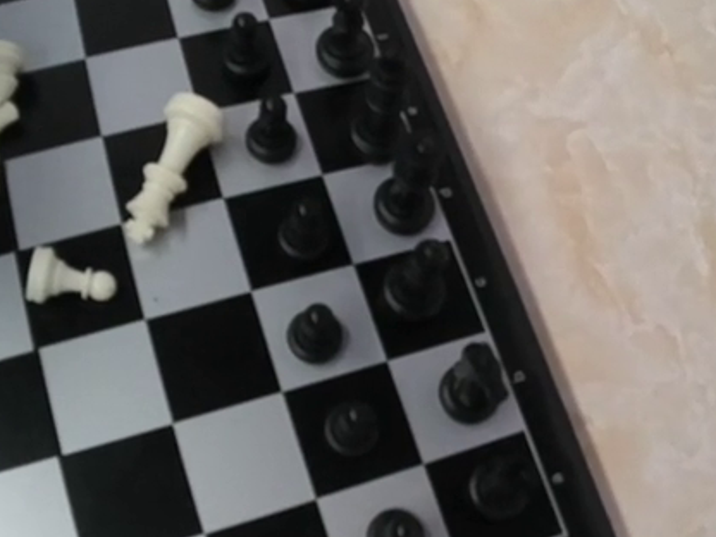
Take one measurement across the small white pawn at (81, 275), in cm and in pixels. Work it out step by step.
True size ~ 2.3 cm
Endpoints: (28, 275), (111, 275)
Size in pixels = 111 - 28 = 83 px
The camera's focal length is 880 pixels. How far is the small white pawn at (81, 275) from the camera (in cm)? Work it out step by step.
Distance = focal length * true size / size in pixels = 880 * 2.3 / 83 = 24.4 cm
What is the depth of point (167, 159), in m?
0.25
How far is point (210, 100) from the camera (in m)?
0.27
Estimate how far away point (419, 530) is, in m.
0.23
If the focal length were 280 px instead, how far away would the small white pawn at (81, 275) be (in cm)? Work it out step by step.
Distance = focal length * true size / size in pixels = 280 * 2.3 / 83 = 7.8 cm
